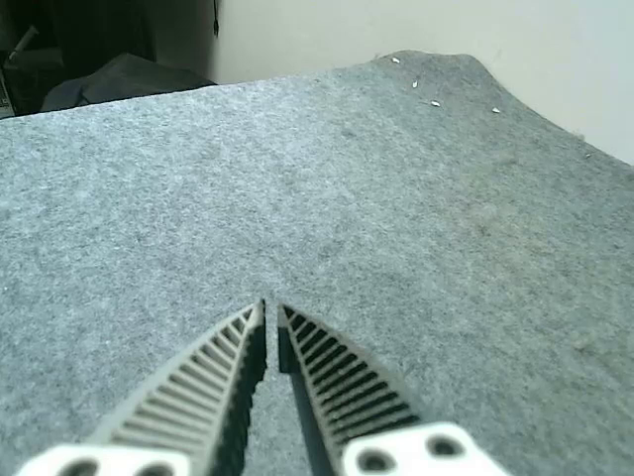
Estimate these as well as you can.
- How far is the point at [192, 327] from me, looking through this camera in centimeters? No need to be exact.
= 24
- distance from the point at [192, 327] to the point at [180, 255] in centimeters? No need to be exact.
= 5
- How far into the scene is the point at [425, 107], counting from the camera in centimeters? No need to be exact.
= 44
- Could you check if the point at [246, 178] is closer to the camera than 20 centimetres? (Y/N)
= N
